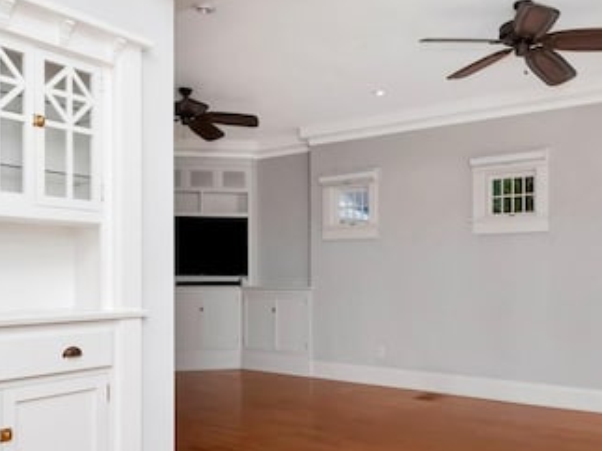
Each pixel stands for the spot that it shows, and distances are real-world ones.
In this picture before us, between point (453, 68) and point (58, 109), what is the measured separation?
3.44 metres

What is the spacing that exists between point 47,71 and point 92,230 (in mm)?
670

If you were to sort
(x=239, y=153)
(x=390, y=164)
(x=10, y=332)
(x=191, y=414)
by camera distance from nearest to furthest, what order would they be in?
(x=10, y=332) < (x=191, y=414) < (x=390, y=164) < (x=239, y=153)

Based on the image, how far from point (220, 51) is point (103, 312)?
280 cm

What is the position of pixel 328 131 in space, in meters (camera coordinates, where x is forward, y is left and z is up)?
(7.18, -0.34, 1.05)

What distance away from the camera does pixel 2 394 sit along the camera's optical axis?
2.35 metres

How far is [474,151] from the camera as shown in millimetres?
6086

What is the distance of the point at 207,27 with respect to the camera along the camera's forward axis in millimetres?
4476

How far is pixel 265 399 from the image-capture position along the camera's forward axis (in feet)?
19.5

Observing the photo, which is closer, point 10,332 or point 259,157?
point 10,332

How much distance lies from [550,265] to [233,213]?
4.14m

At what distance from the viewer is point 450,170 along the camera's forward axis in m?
6.26

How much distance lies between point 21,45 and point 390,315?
482 cm

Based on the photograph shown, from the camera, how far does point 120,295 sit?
108 inches

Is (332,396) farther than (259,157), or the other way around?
(259,157)

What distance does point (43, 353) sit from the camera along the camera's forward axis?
98.0 inches

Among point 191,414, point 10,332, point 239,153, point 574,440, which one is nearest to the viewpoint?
point 10,332

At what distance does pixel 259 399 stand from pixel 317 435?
1.46m

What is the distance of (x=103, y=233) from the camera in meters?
2.79

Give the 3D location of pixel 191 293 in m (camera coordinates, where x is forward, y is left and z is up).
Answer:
(7.96, 1.38, -0.89)

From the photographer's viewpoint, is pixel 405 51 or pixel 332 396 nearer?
pixel 405 51

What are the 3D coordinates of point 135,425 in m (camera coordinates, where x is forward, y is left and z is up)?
(2.74, 0.73, -0.90)

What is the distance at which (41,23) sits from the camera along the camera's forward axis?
261cm
